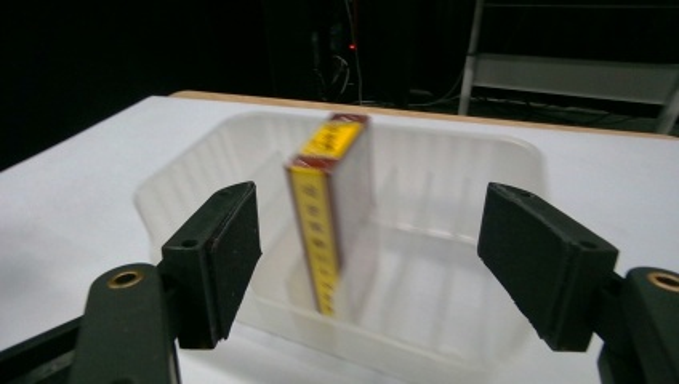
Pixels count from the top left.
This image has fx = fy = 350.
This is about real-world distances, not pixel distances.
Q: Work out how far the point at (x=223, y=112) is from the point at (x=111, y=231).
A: 25.9 centimetres
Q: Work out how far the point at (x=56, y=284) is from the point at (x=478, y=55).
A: 167.6 centimetres
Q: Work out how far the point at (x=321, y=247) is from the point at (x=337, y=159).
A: 5.0 centimetres
